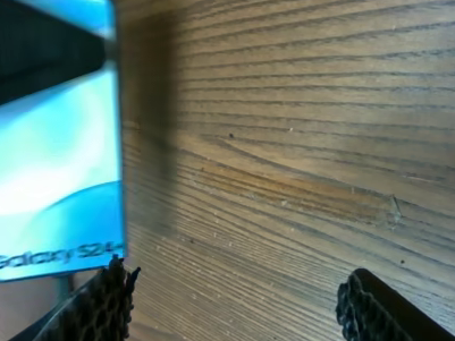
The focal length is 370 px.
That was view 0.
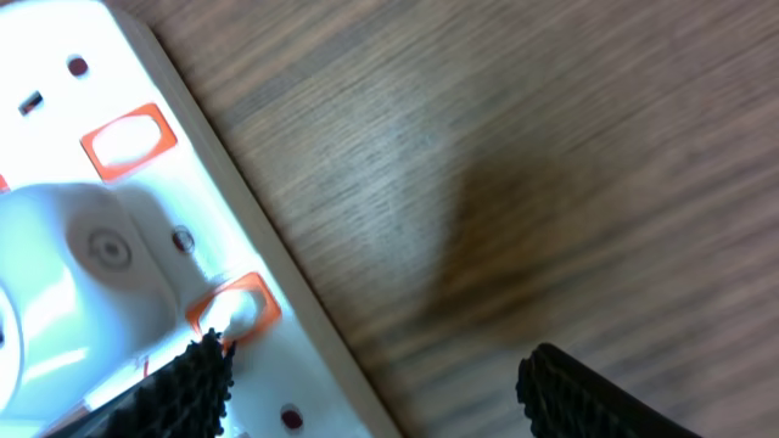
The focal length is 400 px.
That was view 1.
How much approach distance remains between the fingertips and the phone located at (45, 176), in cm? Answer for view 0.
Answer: 10.0
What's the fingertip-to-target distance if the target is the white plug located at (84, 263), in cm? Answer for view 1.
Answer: 6.6
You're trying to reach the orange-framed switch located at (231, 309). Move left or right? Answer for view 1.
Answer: left
